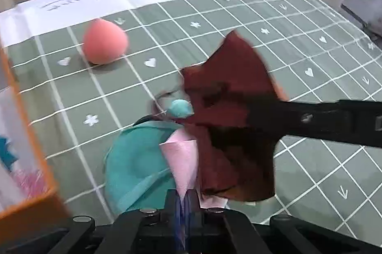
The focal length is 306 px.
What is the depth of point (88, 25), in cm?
39.6
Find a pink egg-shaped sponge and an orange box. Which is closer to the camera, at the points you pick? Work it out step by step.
Pink egg-shaped sponge: at (105, 41), depth ≈ 31.6 cm
Orange box: at (21, 113), depth ≈ 16.1 cm
Comparison: 16.1 < 31.6
Closer: orange box
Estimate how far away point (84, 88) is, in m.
0.326
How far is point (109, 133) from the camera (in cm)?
29.6
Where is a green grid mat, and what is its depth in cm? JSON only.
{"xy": [307, 47], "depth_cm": 42.7}
